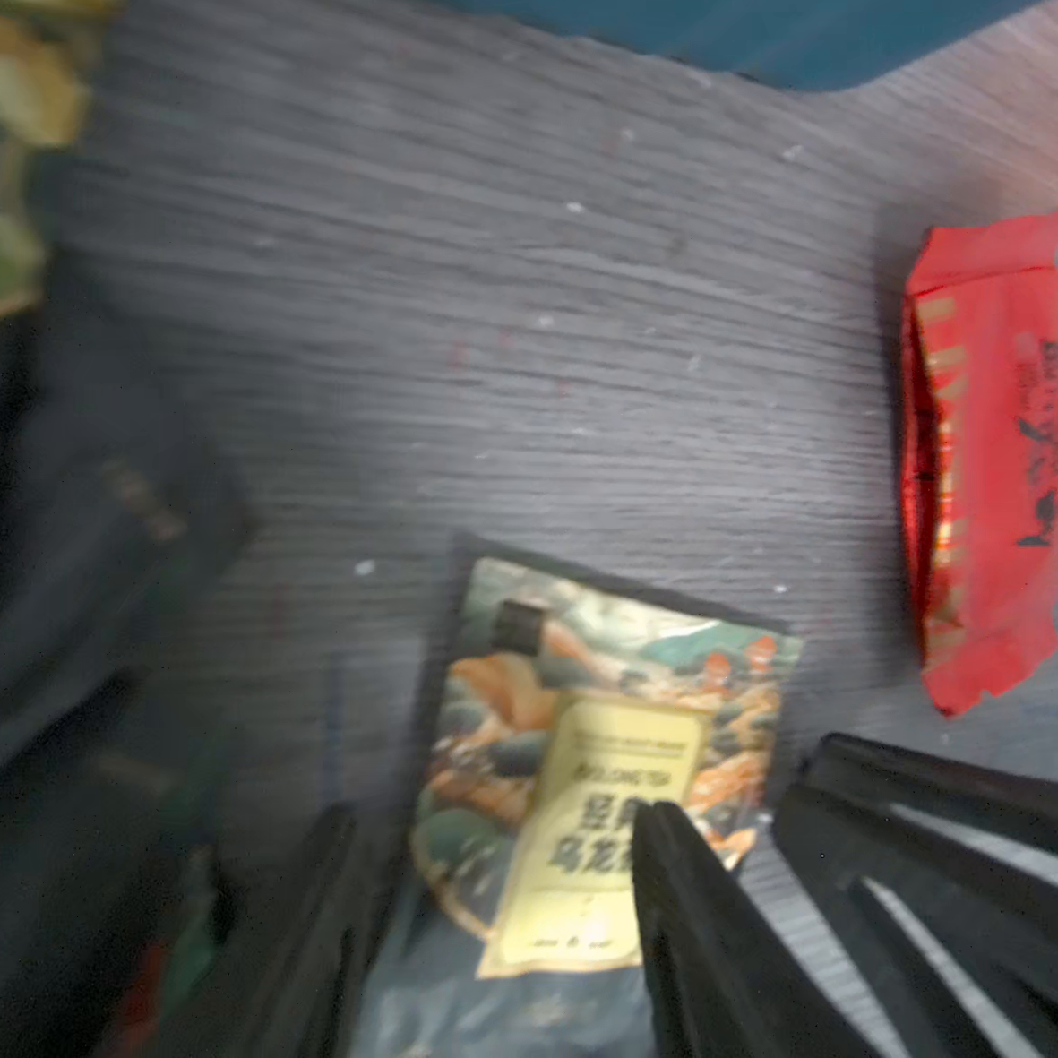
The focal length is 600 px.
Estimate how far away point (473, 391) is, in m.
0.099
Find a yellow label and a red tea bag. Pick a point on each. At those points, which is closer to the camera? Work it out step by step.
Yellow label: at (599, 776), depth ≈ 11.2 cm
Red tea bag: at (984, 456), depth ≈ 13.5 cm
Compare the depths: 11.2 < 13.5
Closer: yellow label
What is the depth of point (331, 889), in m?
0.077
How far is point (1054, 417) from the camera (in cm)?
14.3
